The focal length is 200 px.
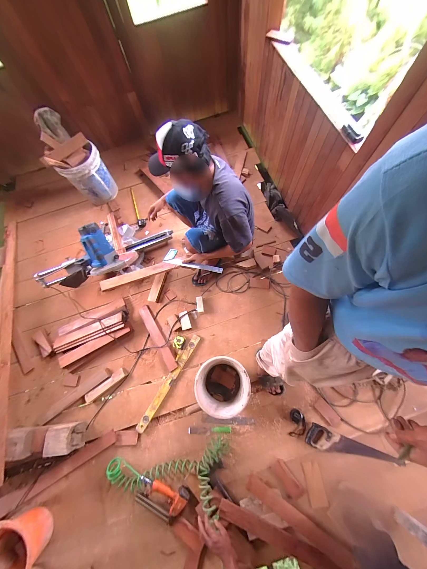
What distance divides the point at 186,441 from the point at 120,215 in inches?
61.47

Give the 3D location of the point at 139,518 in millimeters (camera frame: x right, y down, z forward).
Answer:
(-384, 1211, 1051)

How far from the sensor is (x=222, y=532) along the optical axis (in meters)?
0.887

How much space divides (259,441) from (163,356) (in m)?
0.715

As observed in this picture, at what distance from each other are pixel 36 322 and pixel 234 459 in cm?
146.6

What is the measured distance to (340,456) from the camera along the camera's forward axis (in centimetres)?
101.8

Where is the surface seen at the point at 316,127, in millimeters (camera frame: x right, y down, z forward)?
(493, -751, 971)

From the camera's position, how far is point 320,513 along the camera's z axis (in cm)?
96.4

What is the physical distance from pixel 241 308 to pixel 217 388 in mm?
499

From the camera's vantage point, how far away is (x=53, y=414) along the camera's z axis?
118.2cm

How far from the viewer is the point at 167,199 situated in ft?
3.627

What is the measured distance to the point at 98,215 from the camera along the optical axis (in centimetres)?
159.9

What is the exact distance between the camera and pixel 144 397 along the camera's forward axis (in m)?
1.205

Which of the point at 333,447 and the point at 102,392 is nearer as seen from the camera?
the point at 333,447

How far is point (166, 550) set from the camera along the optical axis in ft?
3.256

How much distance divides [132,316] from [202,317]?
1.530 ft

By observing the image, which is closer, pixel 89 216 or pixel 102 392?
pixel 102 392

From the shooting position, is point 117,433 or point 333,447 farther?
point 117,433

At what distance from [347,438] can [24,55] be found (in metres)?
2.586

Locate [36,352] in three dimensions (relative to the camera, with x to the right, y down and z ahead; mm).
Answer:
(-1116, 431, 1279)

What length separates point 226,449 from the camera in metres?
1.087
